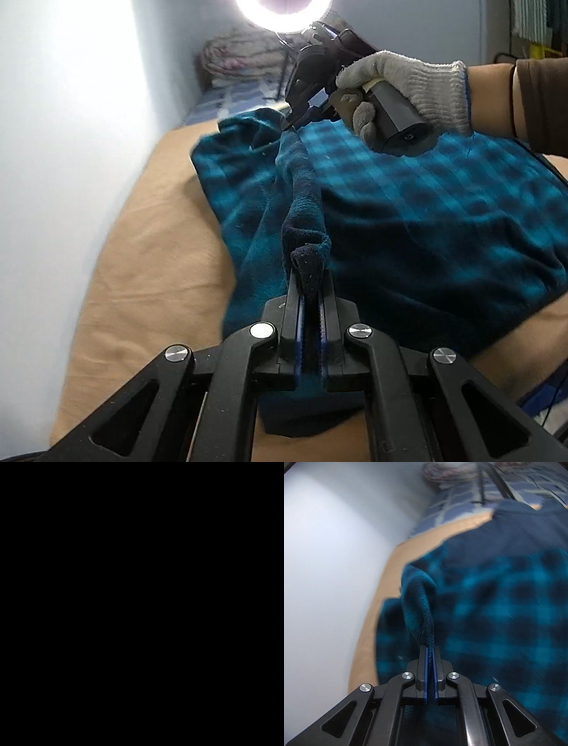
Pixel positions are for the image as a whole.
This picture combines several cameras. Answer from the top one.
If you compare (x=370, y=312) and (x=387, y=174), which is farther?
(x=387, y=174)

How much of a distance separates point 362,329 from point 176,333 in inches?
8.26

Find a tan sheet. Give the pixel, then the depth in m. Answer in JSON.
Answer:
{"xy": [148, 246], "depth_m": 0.335}

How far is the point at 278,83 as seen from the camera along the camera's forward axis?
99.5 centimetres

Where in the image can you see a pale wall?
[42,105]

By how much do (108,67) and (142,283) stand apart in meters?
0.428

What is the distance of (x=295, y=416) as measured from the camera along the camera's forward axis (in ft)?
0.522

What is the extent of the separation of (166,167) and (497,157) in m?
0.605

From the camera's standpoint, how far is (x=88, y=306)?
27.3 cm

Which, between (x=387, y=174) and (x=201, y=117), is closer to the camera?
(x=387, y=174)

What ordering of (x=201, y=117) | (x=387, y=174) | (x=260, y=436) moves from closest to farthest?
(x=260, y=436) < (x=387, y=174) < (x=201, y=117)

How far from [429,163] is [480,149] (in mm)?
105

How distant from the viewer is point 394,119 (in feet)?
0.611

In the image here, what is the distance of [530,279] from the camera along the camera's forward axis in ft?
0.580

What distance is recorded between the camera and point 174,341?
8.96 inches

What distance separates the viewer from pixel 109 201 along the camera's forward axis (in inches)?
15.31

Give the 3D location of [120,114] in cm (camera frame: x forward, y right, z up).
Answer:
(44.0, -33.4, 22.1)

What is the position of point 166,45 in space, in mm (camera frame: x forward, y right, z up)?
(703, -416, 608)

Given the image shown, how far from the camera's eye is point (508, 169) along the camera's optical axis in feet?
0.963
